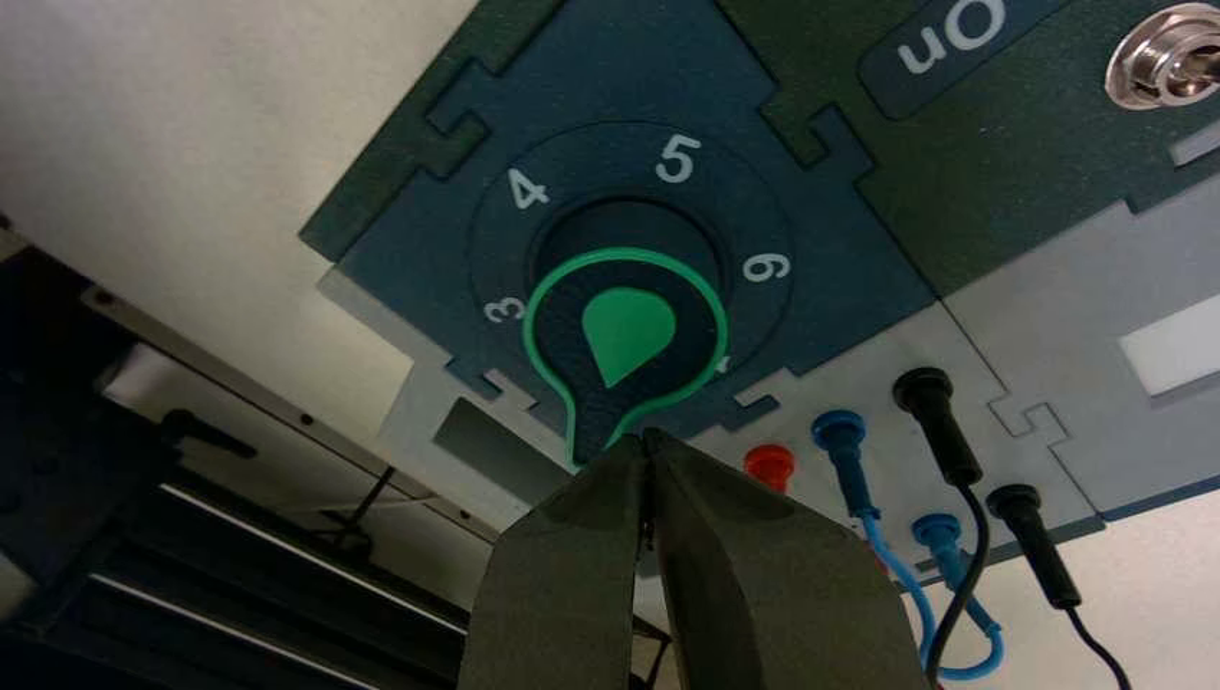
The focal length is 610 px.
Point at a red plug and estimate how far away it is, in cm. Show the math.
Position in the image: (770, 462)
Opposite edges: (746, 452), (791, 474)
Size in the image = sqrt((791 - 746)**2 + (474 - 452)**2) = 50 px
Actual size ~ 1.4 cm
Depth = focal length * actual size / size in the image = 610 * 1.4 / 50 = 17.1 cm
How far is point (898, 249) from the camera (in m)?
0.129
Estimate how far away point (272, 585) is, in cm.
33.9
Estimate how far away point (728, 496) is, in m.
0.098
